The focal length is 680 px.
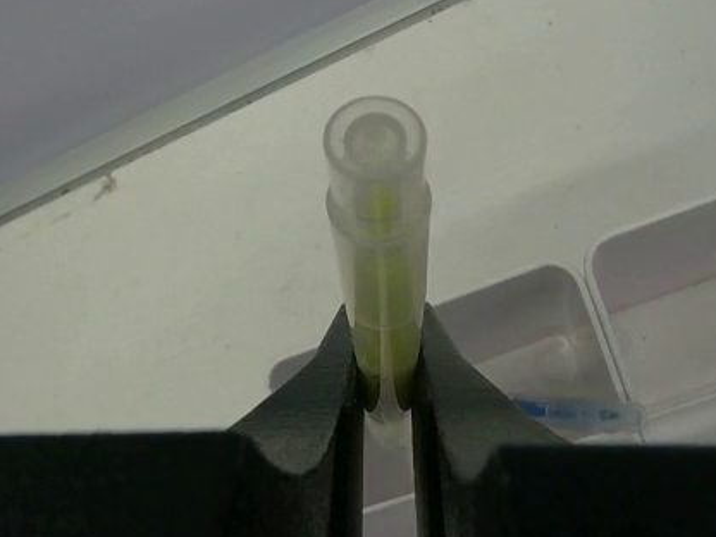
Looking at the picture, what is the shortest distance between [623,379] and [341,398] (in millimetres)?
112

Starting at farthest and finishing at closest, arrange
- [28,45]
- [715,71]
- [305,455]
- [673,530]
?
[28,45] > [715,71] > [305,455] > [673,530]

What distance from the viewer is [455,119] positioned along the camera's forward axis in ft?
1.13

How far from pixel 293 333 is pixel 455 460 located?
277 millimetres

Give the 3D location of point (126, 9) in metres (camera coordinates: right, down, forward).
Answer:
(-0.117, -0.131, 0.341)

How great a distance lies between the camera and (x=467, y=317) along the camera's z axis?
19.8 cm

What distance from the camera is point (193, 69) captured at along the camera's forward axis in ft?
1.29

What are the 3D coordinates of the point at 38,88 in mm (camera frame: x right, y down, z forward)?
(-174, -98, 371)

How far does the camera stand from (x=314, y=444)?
0.261ft

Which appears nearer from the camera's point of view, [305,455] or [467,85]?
[305,455]

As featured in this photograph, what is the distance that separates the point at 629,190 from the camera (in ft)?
1.02

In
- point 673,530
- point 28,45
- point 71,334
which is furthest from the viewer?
point 71,334

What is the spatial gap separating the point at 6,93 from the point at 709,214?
35.1 cm

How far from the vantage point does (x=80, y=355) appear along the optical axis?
376 mm

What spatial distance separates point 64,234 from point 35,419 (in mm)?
102

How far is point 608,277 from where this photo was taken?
185 millimetres

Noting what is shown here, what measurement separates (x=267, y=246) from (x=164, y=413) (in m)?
0.10

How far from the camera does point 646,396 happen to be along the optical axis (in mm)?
287

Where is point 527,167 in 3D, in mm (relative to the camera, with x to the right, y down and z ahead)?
(84, -50, 328)

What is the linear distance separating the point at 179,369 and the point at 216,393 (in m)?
0.03

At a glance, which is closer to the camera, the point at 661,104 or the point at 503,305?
the point at 503,305

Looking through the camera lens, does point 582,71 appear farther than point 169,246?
No

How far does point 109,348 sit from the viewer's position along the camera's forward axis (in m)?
0.37
